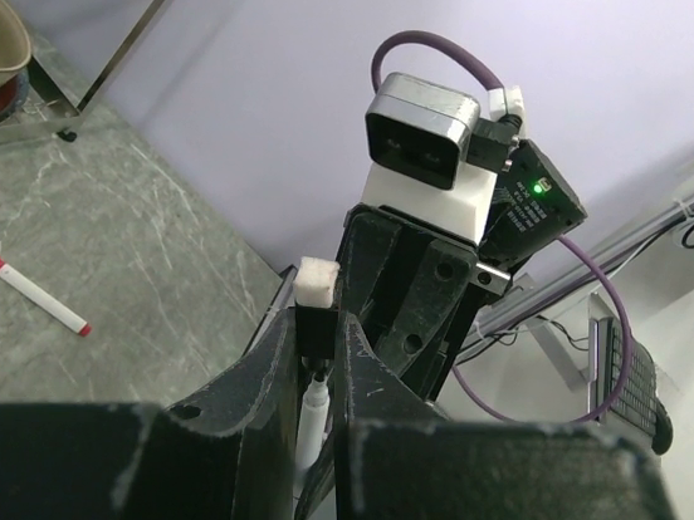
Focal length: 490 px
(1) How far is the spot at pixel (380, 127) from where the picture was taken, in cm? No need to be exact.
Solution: about 20 centimetres
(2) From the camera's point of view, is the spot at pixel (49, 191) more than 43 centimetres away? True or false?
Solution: true
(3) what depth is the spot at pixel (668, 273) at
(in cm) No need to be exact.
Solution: about 89 centimetres
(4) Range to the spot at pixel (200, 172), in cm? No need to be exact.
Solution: about 82 centimetres
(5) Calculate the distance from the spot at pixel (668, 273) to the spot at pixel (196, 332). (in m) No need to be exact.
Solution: about 0.82 metres
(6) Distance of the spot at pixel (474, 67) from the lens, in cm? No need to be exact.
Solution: about 24 centimetres
